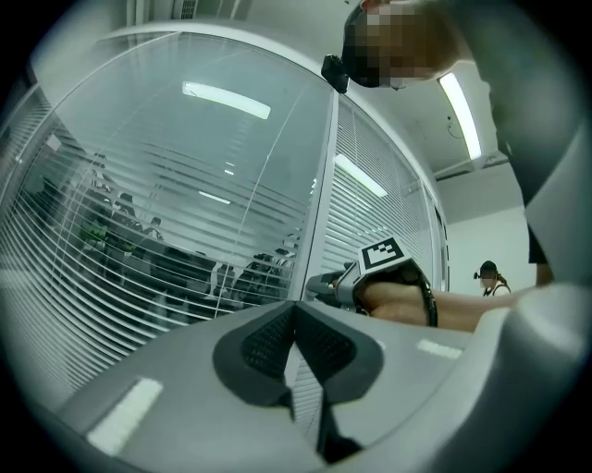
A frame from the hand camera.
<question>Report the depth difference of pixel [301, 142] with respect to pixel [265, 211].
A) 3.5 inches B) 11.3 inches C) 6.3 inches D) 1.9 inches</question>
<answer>A</answer>
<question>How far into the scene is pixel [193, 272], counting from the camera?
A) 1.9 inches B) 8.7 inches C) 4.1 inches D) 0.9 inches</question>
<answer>B</answer>
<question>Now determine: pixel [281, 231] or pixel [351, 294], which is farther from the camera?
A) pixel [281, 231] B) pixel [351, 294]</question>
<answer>A</answer>
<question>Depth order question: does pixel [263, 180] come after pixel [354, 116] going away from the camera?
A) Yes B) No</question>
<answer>B</answer>
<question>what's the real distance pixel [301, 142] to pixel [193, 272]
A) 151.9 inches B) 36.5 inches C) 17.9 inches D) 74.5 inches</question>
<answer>C</answer>
